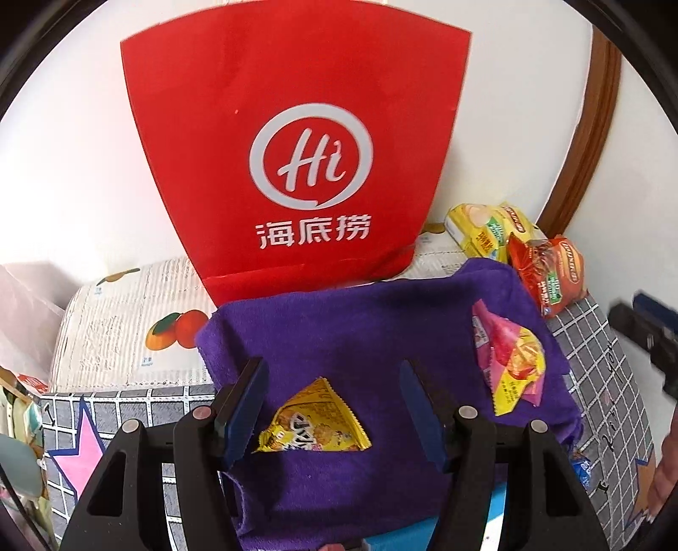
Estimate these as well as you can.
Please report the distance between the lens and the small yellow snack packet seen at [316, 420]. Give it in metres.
around 0.15 m

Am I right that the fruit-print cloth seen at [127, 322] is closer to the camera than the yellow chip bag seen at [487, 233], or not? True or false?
true

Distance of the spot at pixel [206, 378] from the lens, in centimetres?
around 22 cm

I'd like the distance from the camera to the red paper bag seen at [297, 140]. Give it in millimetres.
around 143 mm

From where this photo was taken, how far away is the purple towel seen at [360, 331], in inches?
around 10 in

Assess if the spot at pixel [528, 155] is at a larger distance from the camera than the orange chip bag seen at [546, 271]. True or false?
true

